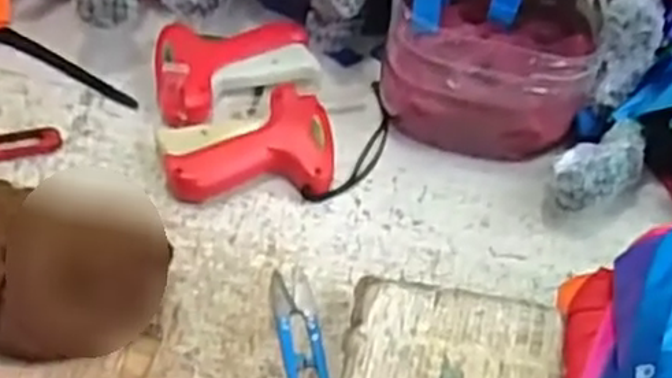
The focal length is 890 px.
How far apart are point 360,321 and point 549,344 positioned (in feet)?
0.36

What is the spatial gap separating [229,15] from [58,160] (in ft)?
0.71

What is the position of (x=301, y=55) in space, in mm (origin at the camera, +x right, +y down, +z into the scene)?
(-26, -104, 712)

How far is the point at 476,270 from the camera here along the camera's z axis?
1.974ft

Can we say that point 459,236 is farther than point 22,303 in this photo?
Yes

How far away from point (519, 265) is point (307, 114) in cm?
19.2

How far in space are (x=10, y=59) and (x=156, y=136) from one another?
156 millimetres

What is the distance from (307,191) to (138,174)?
0.12m

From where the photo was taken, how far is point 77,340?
52.3cm

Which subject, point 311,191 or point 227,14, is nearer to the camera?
point 311,191

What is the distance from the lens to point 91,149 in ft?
2.17

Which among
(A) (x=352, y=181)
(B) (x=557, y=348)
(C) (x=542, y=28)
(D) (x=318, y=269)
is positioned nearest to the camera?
(B) (x=557, y=348)

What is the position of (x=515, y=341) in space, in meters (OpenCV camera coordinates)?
(0.103, 0.087, 0.500)

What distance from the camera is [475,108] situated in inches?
25.66

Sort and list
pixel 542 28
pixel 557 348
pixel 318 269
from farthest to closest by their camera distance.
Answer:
1. pixel 542 28
2. pixel 318 269
3. pixel 557 348

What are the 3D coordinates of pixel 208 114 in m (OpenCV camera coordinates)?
(-0.095, -0.056, 0.684)

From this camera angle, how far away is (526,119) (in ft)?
2.16

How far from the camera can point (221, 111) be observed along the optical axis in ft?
2.28

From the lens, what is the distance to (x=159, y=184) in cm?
63.9

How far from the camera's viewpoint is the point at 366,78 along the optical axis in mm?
737

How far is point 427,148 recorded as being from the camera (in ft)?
2.24

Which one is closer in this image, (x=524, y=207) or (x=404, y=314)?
(x=404, y=314)

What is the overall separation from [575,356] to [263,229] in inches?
9.04
